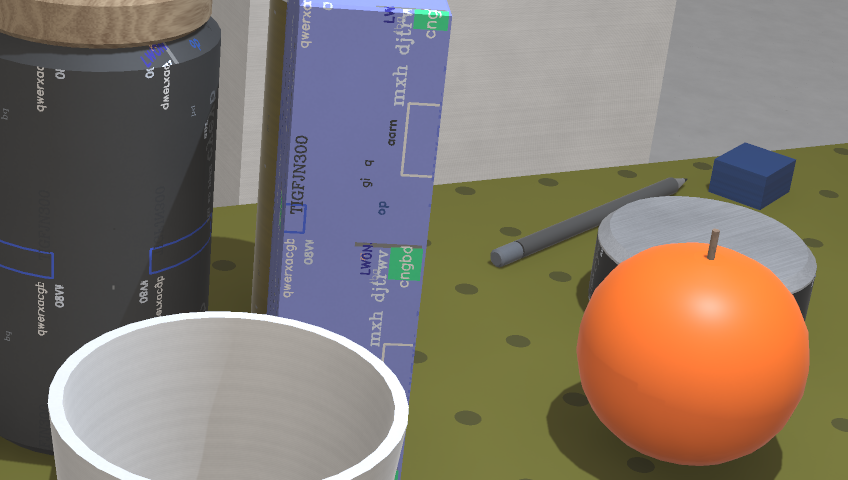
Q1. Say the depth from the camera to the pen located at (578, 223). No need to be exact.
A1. approx. 700 mm

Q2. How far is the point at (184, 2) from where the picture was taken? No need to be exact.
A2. approx. 465 mm

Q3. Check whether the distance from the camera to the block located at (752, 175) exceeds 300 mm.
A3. yes

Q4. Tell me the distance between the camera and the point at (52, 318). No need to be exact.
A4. approx. 487 mm

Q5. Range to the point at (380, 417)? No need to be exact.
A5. approx. 365 mm

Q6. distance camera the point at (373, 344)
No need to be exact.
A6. approx. 456 mm

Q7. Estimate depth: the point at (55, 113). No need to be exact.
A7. approx. 459 mm

